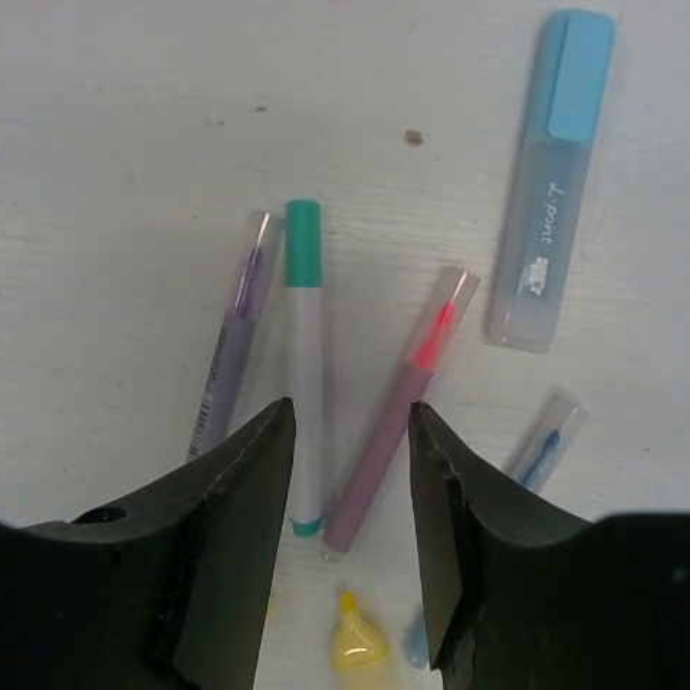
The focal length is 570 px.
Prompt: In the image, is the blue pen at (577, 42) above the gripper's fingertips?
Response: Yes.

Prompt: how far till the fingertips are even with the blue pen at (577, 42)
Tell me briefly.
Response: Close to 119mm.

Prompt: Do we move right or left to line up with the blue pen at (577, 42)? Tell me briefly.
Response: right

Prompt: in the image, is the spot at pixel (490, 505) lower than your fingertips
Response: Yes.

